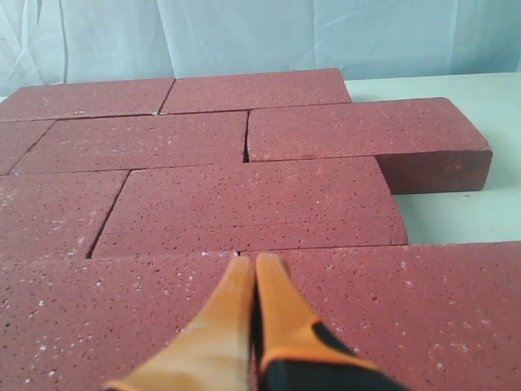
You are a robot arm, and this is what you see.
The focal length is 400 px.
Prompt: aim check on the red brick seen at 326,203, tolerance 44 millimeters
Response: no

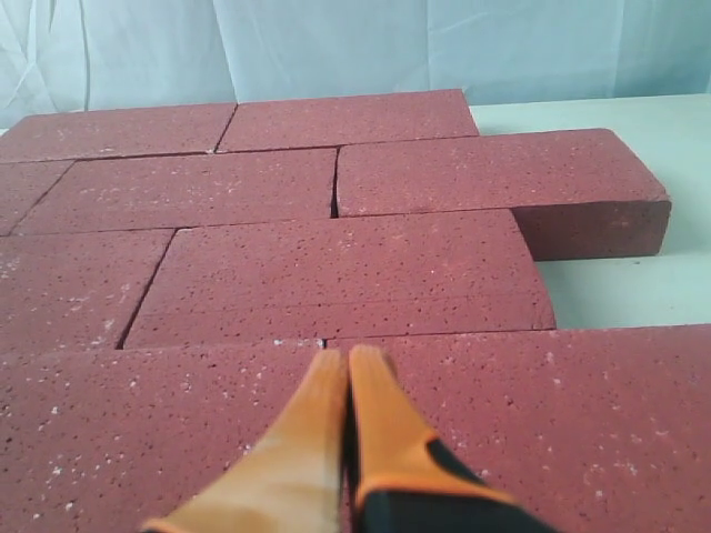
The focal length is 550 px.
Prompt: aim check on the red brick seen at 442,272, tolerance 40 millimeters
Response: no

